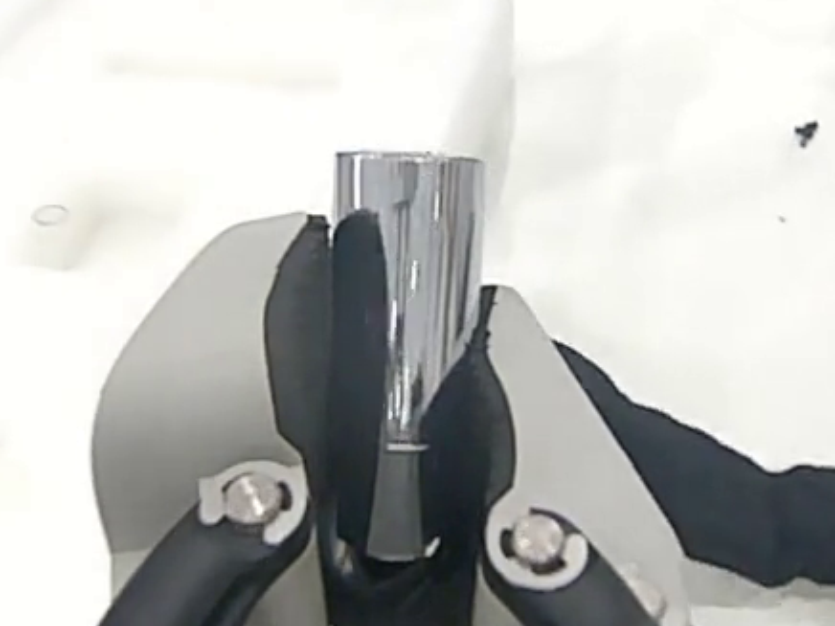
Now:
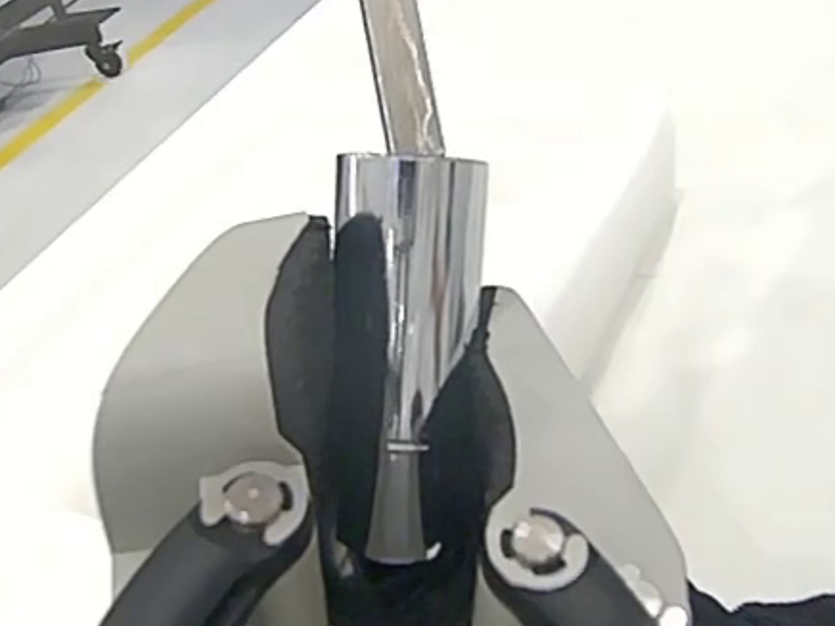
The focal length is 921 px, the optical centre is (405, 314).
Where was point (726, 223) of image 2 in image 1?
[571, 99]
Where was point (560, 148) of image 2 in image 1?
[389, 20]
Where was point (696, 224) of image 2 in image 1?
[539, 102]
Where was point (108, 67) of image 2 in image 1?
out of view
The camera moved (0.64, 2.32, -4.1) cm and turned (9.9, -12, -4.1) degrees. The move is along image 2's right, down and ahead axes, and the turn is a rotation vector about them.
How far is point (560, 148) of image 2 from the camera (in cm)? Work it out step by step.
Match in image 1: (389, 20)
Lens distortion: small
With the camera's turn undone = (389, 20) rotated by (-9.9, 12, 4.1) degrees = (596, 191)
Parallax in y = 191 - 148 = 43 px
Pixels from centre = 191 - 314 = -123 px
Depth = (focal length * move down - pixels from centre * move ahead) / parallax = (921 * 2.32 - (-123) * (-4.1)) / 43 = (2136.72 - 504.3) / 43 = 1632.42 / 43 = 38.0 cm
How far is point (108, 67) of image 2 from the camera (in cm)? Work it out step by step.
Match in image 1: out of view, so can't triangulate
Estimated depth ~ 259.7 cm
